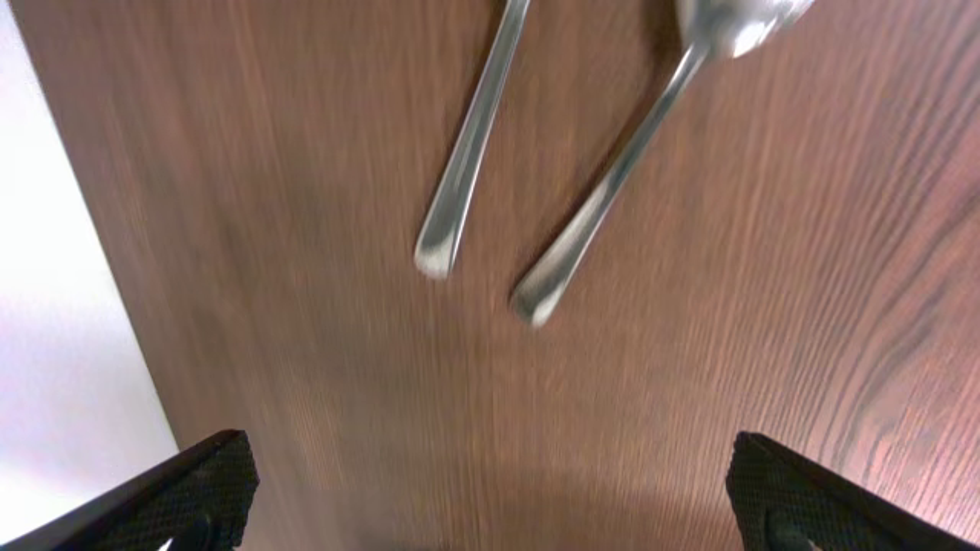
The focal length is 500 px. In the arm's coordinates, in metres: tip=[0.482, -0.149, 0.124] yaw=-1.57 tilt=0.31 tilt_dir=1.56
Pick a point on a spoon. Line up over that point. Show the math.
Spoon: pixel (726, 25)
Where the gripper would land: (583, 235)
Gap right in the image ≈ 0.040 m
Gap up in the image ≈ 0.080 m
Image right, in the arm's axes = (cos(yaw), sin(yaw)) = (cos(-1.57), sin(-1.57)) = (0.001, -1.000)
Image up, in the arm's axes = (-sin(yaw), cos(yaw)) = (1.000, 0.001)
Move = gap right × image right + gap up × image up = 0.040 × (0.001, -1.000) + 0.080 × (1.000, 0.001) = (0.080, -0.040) m
Goal = tip + move = (0.482, -0.149) + (0.080, -0.040) = (0.562, -0.189) m
Distance to move = √(0.080² + (-0.040)²) = 0.089 m
Lined up before the move (within 0.02 m)? 0.089 ≥ 0.02, so no
